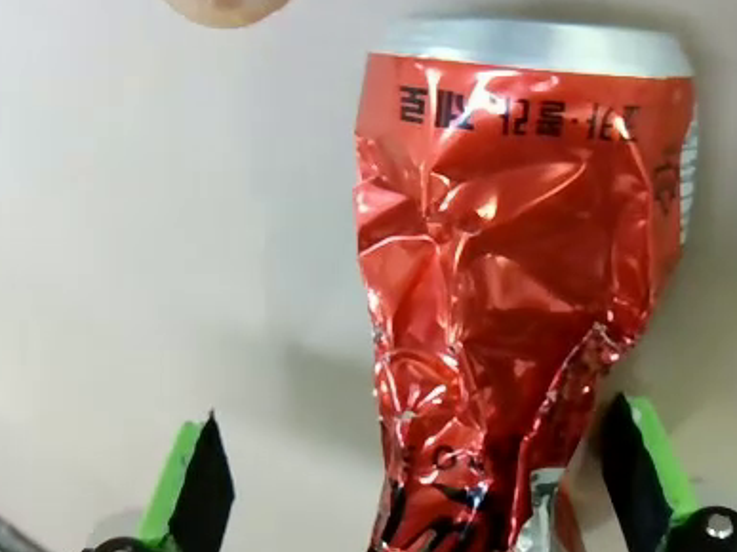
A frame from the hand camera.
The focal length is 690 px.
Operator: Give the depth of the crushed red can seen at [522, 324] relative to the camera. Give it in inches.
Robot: About 4.0 in.
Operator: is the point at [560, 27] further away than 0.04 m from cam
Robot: yes
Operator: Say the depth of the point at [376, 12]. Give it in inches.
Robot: The point at [376, 12] sits about 5.3 in away.
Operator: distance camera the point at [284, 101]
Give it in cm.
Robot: That's 14.8 cm.
